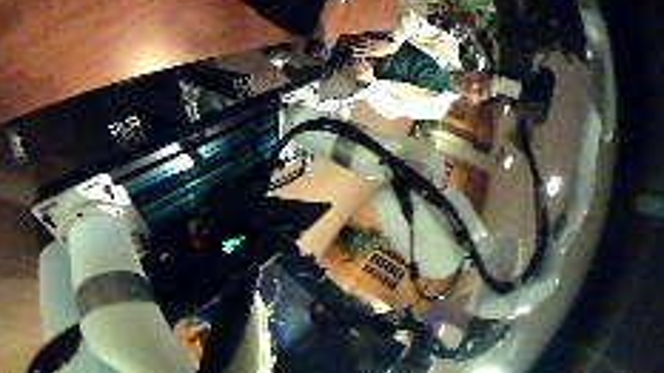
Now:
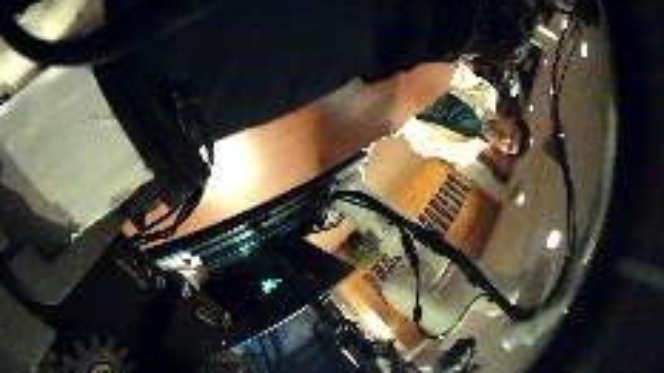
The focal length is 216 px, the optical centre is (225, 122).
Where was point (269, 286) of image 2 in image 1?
[231, 245]
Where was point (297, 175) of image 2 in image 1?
[203, 40]
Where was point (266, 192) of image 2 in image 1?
[166, 52]
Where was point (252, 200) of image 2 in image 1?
[149, 60]
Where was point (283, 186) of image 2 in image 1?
[188, 51]
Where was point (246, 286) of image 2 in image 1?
[204, 250]
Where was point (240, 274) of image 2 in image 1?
[197, 238]
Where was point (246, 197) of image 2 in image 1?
[141, 52]
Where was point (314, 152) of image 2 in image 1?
[217, 15]
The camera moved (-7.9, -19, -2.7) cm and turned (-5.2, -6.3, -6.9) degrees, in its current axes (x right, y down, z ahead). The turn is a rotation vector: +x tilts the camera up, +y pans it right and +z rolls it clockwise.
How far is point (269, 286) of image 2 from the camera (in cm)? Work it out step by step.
Same point in image 1: (231, 245)
Lens distortion: too large to triangulate
Depth by eye ≈ 44.2 cm
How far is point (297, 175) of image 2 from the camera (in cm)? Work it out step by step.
Same point in image 1: (203, 40)
Lens distortion: small
Without the rotation = (203, 40) rotated by (5.2, 6.3, 6.9) degrees = (238, 16)
Disparity in y = 16 - 175 = -159 px
Pixels from centre = 16 - 122 = -106 px
Depth = (focal length · move down - pixels from centre · move ahead) / disparity = (216 · (-19) - (-106) · (-2.7)) / (-159) = (-4104 - 286.2) / (-159) = -4390.2 / (-159) = 27.6 cm
